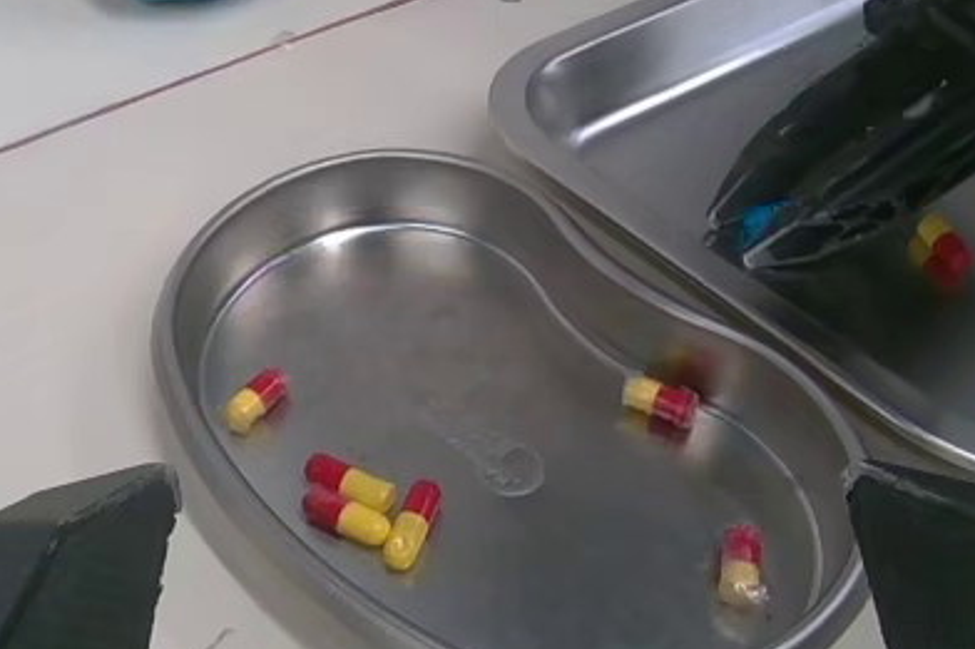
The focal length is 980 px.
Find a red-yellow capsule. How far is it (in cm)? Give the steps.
Location: (411, 528)
Edge pixels: (393, 570), (431, 483)
Size in the image = √((431 - 393)² + (570 - 483)²) = 95 px
Actual size ≈ 2.1 cm
Distance = focal length · actual size / size in the image = 980 · 2.1 / 95 = 21.7 cm
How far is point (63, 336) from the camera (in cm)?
25.4
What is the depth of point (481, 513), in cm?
21.8
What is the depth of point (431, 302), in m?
0.263
